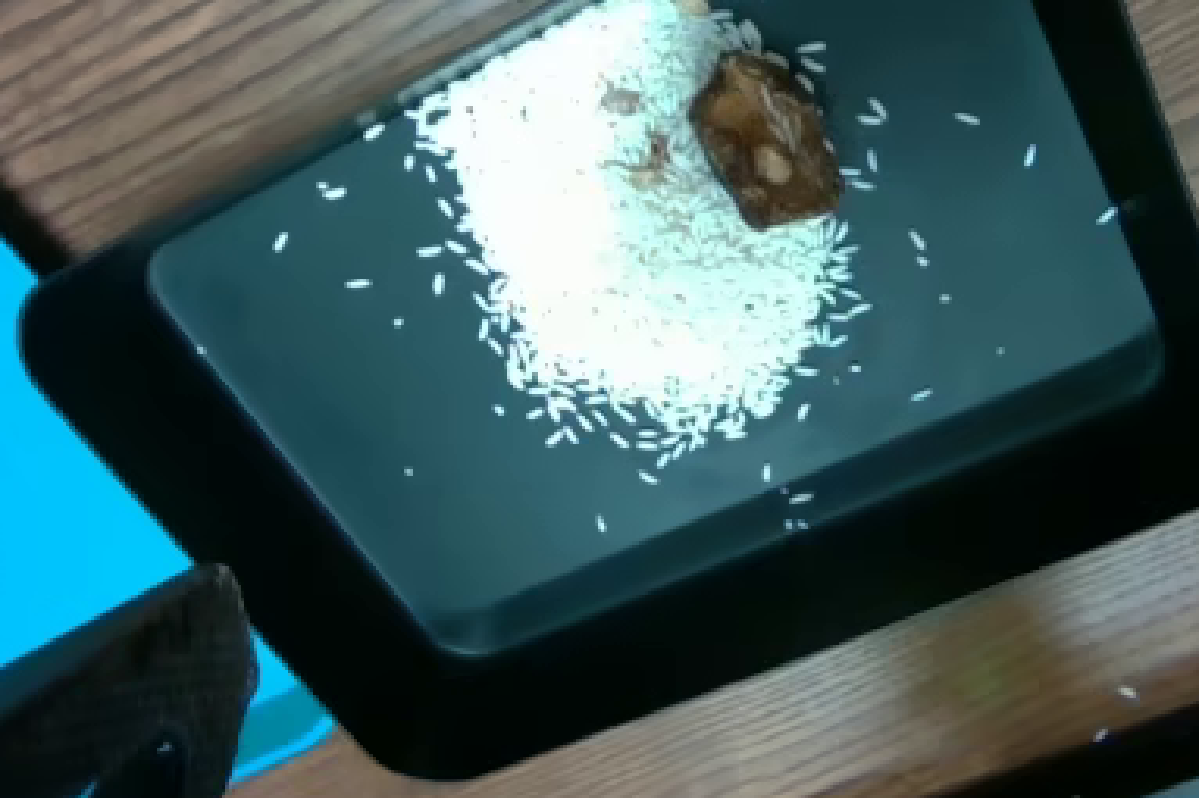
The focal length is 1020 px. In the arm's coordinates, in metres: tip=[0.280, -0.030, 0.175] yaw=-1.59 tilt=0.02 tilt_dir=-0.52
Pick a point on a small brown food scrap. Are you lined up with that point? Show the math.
Small brown food scrap: at (756, 117)
Going straight down, the gripper lands at: (728, 130)
Error right in the picture ≈ 0.007 m
Error up in the picture ≈ 0.003 m
Picture right, in the arm's axes = (cos(yaw), sin(yaw)) = (cos(-1.59), sin(-1.59)) = (-0.019, -1.000)
Picture up, in the arm's axes = (-sin(yaw), cos(yaw)) = (1.000, -0.019)
Move = error right * picture right + error up * picture up = 0.007 * (-0.019, -1.000) + 0.003 * (1.000, -0.019) = (0.003, -0.007) m
New position = tip + move = (0.280, -0.030) + (0.003, -0.007) = (0.283, -0.037) m
Length of the move = sqrt(0.003^2 + (-0.007)^2) = 0.008 m
Lined up (within 0.02 m)? 0.008 < 0.02, so yes
